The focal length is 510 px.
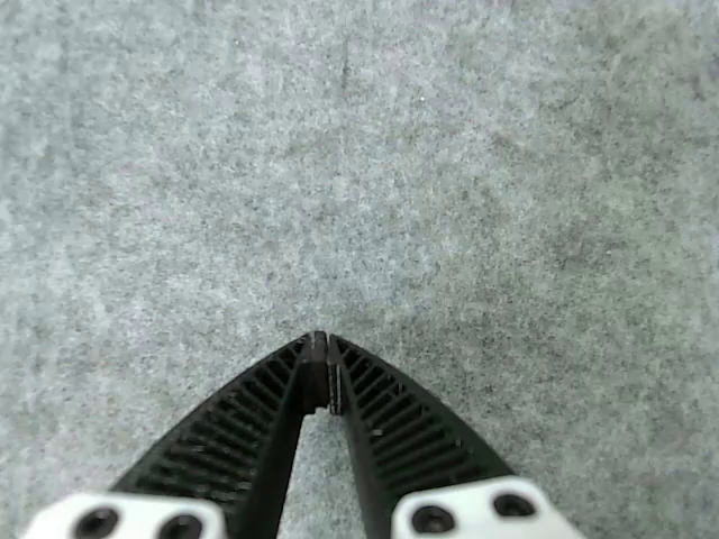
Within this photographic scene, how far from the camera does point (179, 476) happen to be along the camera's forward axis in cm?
8.1

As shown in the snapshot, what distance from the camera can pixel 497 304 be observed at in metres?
0.133

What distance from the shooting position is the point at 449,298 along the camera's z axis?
13.4cm

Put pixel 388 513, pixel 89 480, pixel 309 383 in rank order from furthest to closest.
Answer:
pixel 89 480 > pixel 309 383 > pixel 388 513

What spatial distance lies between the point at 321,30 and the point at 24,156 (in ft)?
0.300

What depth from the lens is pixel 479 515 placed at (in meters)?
0.068

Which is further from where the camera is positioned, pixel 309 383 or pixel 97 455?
pixel 97 455

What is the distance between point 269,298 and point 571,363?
80 millimetres

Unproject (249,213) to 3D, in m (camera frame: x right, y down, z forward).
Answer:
(-0.027, -0.014, 0.139)

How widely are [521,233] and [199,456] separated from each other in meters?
0.095

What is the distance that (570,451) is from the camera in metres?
0.128

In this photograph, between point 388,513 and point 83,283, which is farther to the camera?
point 83,283

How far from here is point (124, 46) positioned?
0.480 feet

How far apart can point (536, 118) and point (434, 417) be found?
8.8cm

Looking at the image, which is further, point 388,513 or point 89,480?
point 89,480

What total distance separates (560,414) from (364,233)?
6.8 centimetres

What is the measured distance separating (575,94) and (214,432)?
123 millimetres

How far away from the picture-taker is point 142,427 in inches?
5.37

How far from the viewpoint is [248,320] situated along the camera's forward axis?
0.450 ft

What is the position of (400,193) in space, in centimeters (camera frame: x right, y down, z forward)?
(1.4, -1.9, 13.7)

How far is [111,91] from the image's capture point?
0.477 feet

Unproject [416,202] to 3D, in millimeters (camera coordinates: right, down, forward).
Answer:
(19, -16, 137)

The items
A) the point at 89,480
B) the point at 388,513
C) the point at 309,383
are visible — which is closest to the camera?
the point at 388,513
